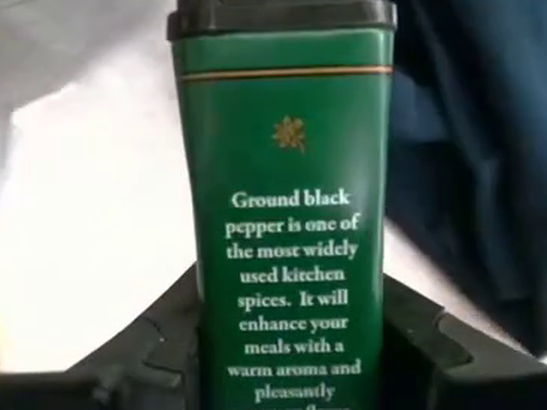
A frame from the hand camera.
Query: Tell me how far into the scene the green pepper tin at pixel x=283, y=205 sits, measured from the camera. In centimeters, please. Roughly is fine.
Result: Approximately 6 centimeters.
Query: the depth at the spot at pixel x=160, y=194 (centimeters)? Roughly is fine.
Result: Approximately 19 centimeters.
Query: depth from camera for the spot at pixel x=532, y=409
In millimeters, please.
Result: Approximately 45 millimeters.
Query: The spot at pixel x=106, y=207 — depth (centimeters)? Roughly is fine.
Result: Approximately 18 centimeters.
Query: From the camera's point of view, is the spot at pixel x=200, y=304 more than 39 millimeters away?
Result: Yes.
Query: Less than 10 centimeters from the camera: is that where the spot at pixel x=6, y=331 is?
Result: No.
